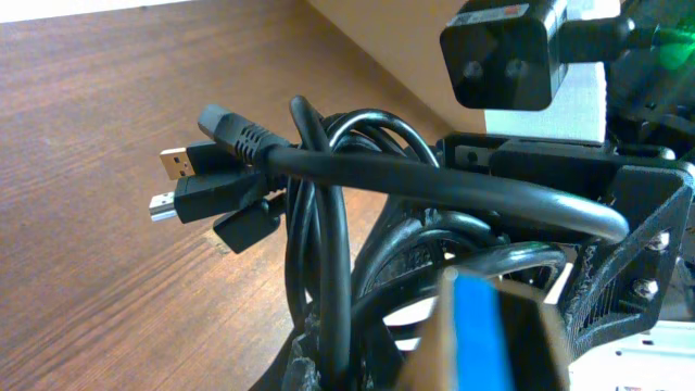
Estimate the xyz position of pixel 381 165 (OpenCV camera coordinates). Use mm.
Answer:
(7, -6, 74)

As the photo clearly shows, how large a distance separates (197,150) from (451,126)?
0.85m

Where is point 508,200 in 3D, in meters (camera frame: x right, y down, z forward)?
(0.033, 0.001, 0.073)

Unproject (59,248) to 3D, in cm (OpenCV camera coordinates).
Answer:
(-28.8, 5.2, 34.8)

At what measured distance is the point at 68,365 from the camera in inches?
11.89

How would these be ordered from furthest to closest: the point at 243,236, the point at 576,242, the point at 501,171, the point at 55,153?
the point at 55,153 > the point at 501,171 > the point at 243,236 > the point at 576,242

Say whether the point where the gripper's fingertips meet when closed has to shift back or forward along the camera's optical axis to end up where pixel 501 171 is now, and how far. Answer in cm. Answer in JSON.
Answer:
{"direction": "forward", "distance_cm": 7.1}

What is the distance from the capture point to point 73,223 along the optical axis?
36.6cm

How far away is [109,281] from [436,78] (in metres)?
0.78

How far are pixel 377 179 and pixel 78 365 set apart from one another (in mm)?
367

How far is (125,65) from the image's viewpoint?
20.28 inches

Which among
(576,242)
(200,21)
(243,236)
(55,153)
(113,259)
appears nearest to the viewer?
(576,242)

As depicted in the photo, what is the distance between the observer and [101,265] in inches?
14.04

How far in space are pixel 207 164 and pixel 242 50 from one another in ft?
2.02

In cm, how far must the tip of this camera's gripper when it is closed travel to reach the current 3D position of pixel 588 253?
8.1

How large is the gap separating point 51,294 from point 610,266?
42.3 cm

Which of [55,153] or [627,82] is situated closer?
[627,82]

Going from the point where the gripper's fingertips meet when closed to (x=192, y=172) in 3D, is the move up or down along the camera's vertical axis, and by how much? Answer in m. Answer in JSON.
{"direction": "up", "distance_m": 0.043}

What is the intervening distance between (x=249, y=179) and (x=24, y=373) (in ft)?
1.04

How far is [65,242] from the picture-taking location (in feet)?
1.16

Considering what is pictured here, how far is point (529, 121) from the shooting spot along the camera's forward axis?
163 millimetres

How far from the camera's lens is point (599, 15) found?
0.13 meters

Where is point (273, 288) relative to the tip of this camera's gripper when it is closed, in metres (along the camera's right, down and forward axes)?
(-0.090, 0.079, 0.334)

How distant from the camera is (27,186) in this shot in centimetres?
36.5

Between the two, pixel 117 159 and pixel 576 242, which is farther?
pixel 117 159

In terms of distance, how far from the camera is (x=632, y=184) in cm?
12.3

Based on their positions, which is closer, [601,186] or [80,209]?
[601,186]
